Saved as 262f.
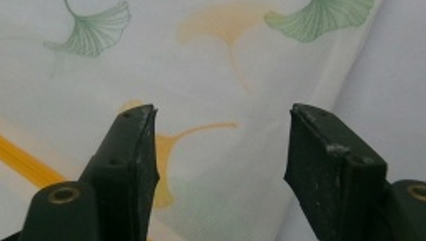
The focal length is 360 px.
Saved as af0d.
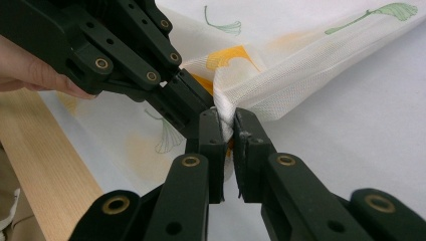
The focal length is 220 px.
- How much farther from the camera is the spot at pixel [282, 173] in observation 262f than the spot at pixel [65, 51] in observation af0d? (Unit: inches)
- 2.6 inches
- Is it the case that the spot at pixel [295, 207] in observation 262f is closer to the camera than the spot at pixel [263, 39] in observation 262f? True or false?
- true
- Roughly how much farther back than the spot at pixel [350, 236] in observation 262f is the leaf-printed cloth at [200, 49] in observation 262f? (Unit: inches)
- 4.6 inches
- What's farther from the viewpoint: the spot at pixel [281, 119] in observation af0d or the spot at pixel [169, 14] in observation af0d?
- the spot at pixel [169, 14] in observation af0d
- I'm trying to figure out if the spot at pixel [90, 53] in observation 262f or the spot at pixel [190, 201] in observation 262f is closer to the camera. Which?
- the spot at pixel [190, 201] in observation 262f
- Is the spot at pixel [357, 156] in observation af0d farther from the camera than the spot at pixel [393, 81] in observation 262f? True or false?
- false
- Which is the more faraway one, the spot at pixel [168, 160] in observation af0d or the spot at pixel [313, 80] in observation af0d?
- the spot at pixel [168, 160] in observation af0d
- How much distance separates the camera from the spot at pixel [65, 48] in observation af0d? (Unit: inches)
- 3.8 inches
